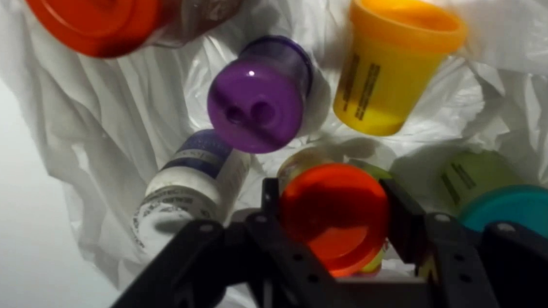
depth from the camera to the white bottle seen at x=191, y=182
Roughly 17.7 cm
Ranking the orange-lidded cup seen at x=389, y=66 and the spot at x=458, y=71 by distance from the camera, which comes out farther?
The spot at x=458, y=71
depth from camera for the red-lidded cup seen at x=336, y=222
Roughly 15.4 cm
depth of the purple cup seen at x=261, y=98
Roughly 15.6 cm
